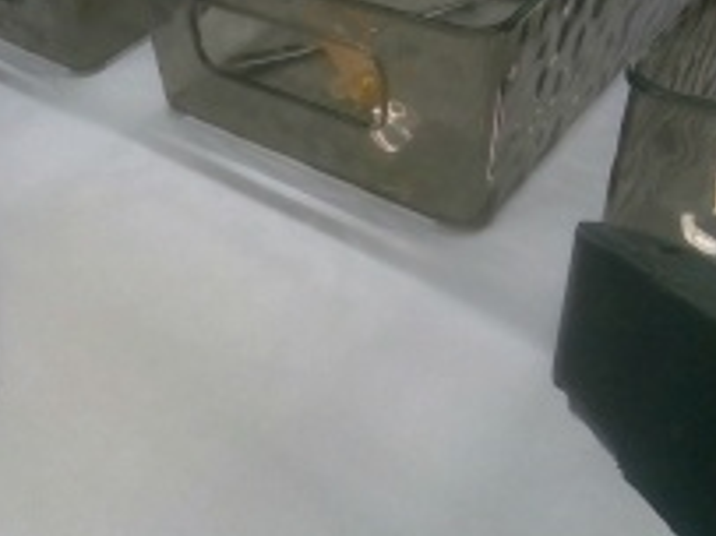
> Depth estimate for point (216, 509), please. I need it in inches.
7.8 in.
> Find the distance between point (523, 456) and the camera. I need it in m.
I'd estimate 0.212 m.
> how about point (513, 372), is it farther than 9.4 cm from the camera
Yes.
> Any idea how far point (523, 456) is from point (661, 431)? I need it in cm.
Close to 12.7 cm.
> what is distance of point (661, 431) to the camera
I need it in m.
The camera is 0.089 m from point (661, 431).
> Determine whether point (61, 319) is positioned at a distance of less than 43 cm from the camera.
Yes.
